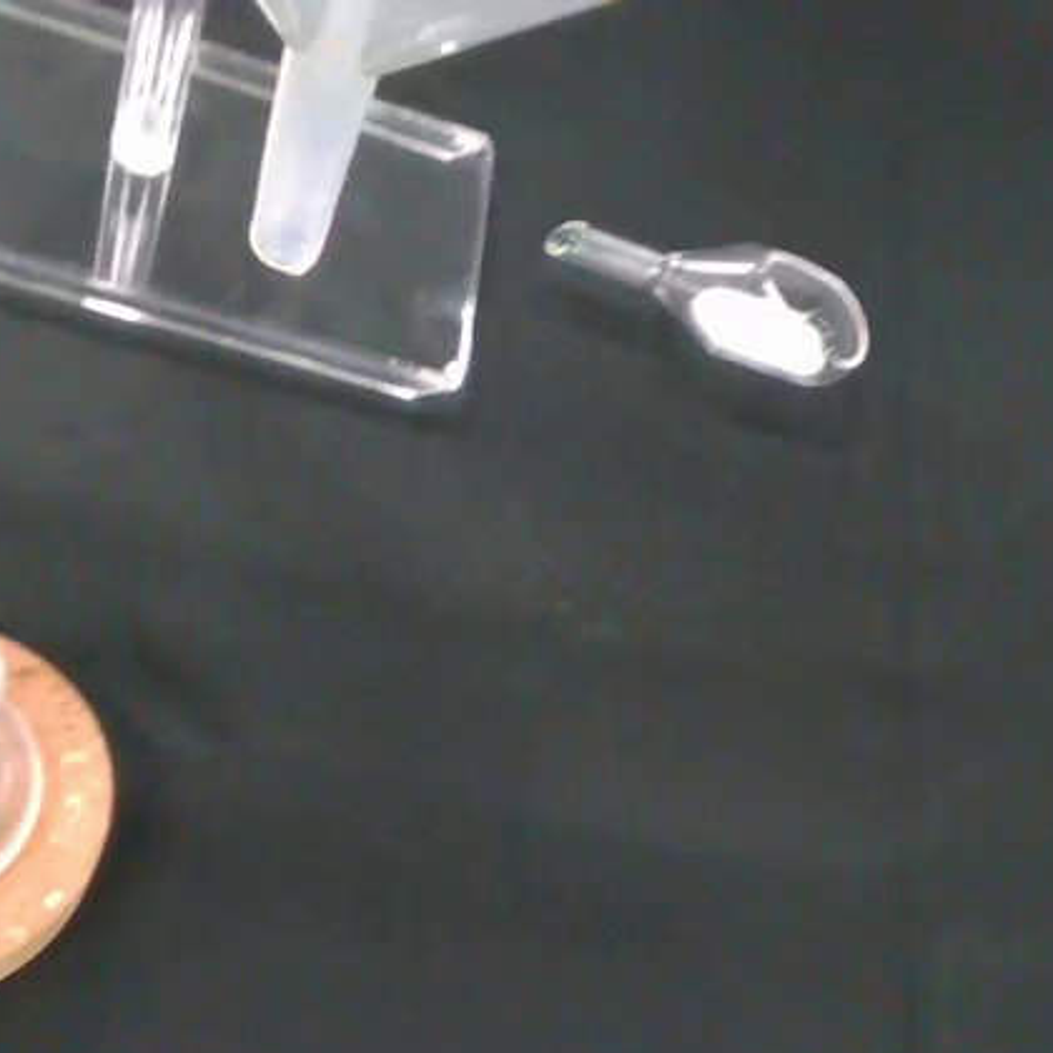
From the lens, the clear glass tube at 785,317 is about 486 millimeters away.
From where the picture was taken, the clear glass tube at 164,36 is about 384 millimeters away.
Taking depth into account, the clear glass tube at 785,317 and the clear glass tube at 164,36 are 206 millimeters apart.
